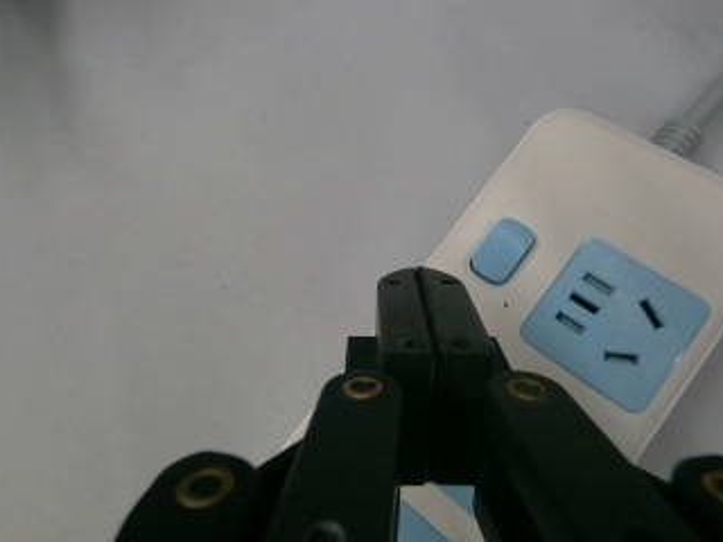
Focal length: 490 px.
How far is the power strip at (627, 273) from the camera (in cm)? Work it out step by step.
Real size ≈ 6.9 cm
Endpoints: (497, 172), (714, 341)
Apparent size = √((714 − 497)² + (341 − 172)²) = 275 px
Distance = focal length × real size / apparent size = 490 × 6.9 / 275 = 12.3 cm
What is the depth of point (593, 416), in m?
0.12
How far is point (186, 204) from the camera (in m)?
0.20
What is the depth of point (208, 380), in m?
0.17
